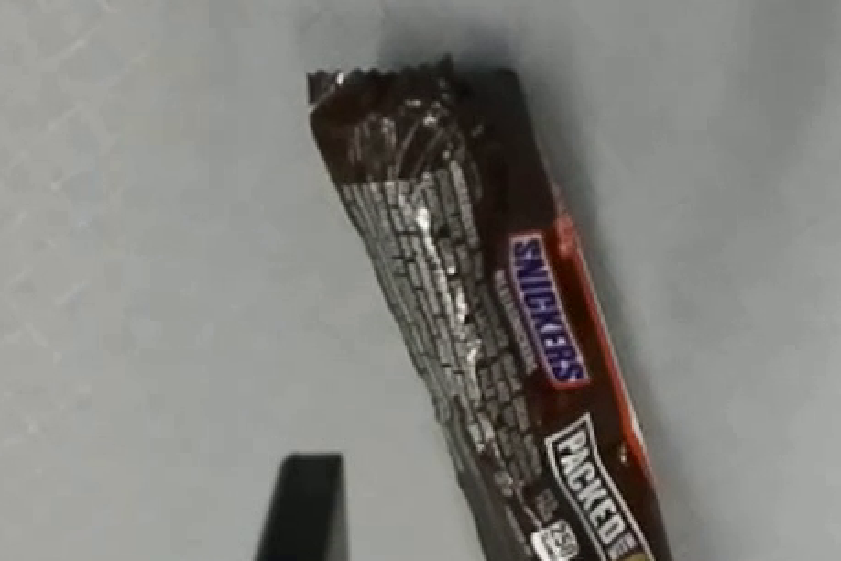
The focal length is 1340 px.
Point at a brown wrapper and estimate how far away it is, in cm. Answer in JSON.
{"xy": [422, 129], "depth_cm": 21.9}
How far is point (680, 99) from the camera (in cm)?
23.6
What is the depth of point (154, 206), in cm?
25.7
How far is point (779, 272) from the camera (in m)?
0.246
